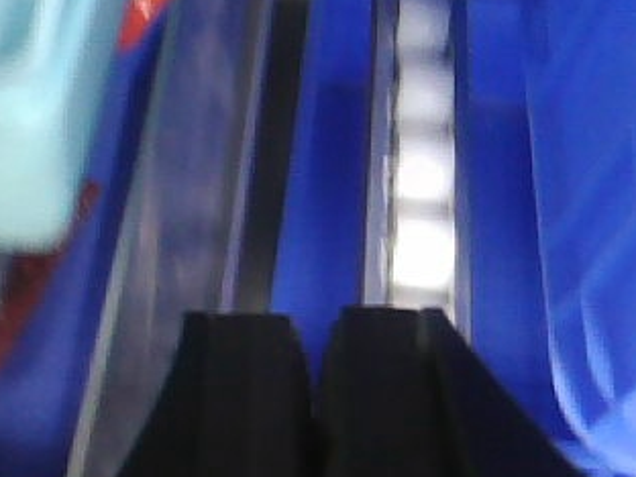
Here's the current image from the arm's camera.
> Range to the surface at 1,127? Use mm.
247 millimetres
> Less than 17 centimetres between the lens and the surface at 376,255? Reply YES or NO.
NO
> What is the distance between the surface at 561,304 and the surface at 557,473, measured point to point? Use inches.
10.2 inches
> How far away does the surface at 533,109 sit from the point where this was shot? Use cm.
39.1 centimetres
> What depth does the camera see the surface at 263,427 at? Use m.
0.094 metres
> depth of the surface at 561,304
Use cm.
33.9 centimetres
